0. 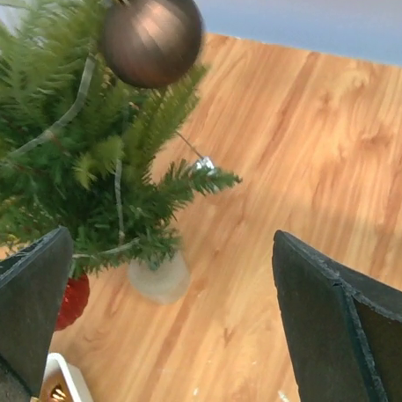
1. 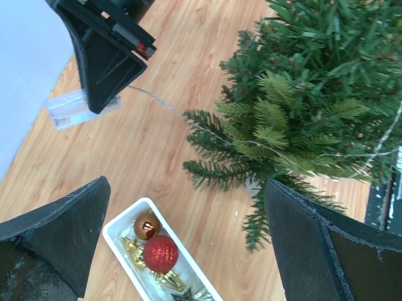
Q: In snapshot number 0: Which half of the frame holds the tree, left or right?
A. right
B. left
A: B
